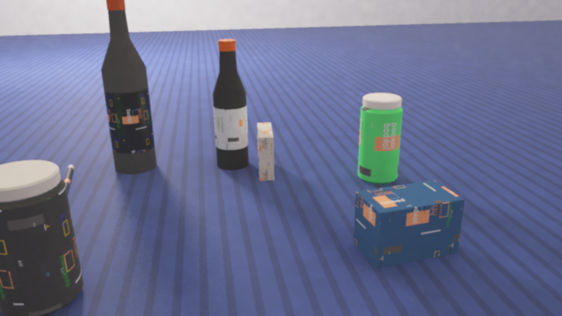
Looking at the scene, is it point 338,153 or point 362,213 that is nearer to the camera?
point 362,213

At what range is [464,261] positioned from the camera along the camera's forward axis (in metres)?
0.59

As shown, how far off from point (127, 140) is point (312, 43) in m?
1.91

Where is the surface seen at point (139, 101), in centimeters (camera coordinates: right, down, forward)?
(-24.7, -9.8, 84.0)

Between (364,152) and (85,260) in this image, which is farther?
(364,152)

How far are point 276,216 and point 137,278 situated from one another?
22.5 cm

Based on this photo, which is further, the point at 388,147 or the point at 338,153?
the point at 338,153

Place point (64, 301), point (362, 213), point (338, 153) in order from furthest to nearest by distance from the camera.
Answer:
1. point (338, 153)
2. point (362, 213)
3. point (64, 301)

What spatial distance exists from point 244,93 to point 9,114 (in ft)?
2.57

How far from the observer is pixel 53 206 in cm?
48.1

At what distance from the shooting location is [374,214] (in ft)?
1.86

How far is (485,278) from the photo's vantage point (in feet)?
1.83

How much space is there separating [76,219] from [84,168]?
0.705 ft

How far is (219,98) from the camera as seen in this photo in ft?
2.77

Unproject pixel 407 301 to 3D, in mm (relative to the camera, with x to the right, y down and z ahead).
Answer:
(137, 155, 522)

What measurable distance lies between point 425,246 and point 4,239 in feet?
1.52

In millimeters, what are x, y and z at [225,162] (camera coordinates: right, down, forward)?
(-102, 7, 883)

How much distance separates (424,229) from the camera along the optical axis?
0.58m

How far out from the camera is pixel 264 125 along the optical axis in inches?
34.48

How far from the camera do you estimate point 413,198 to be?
0.59m

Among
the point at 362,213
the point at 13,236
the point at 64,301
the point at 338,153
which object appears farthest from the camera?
the point at 338,153

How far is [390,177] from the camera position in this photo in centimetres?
81.1

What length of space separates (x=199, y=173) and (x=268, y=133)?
5.90 inches
